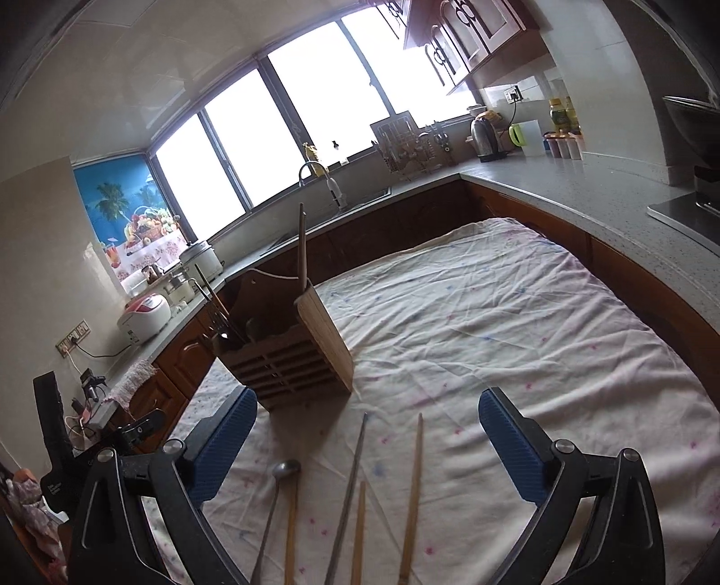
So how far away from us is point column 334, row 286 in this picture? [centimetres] 64.3 cm
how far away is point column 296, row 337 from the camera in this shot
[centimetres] 30.5 cm
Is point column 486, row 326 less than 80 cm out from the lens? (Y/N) Y
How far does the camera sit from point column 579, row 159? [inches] 24.2 in
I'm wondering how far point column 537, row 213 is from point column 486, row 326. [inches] 16.1 in
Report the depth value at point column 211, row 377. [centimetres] 56.6 cm
